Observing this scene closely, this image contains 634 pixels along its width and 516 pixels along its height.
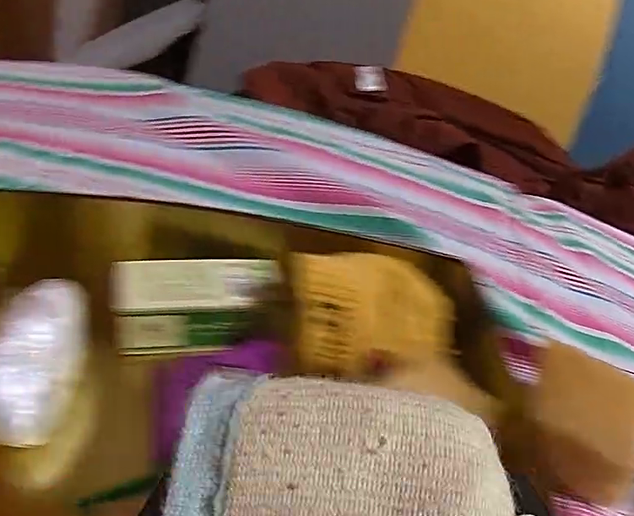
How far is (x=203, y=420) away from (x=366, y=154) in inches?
14.44

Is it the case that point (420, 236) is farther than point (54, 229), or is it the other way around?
point (420, 236)

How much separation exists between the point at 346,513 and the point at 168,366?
0.128 metres

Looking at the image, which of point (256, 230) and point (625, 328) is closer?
point (256, 230)

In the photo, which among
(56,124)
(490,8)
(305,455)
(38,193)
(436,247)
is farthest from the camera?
(490,8)

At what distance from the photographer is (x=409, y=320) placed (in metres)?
0.209

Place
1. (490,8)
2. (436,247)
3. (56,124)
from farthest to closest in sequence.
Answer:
(490,8) → (56,124) → (436,247)

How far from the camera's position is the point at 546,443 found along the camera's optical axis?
8.00 inches

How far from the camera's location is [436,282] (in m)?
0.250

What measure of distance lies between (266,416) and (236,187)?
0.894 feet

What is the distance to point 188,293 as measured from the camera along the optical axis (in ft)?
0.728

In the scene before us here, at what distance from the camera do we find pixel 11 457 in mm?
167

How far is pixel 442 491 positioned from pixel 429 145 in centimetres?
75.6

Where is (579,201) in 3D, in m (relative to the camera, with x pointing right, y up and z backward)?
(0.448, 0.111, -0.812)

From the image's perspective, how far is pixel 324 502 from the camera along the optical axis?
0.082 meters

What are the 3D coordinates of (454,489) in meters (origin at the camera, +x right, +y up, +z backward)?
(0.024, -0.040, -0.082)

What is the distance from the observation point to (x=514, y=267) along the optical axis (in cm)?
35.2

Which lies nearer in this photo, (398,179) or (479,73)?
(398,179)

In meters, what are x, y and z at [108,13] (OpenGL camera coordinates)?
(-0.544, 0.662, -1.180)

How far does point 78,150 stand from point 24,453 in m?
0.252

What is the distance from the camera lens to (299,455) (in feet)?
0.287

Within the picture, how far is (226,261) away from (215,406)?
0.146 meters

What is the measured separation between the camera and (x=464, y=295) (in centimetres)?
24.0
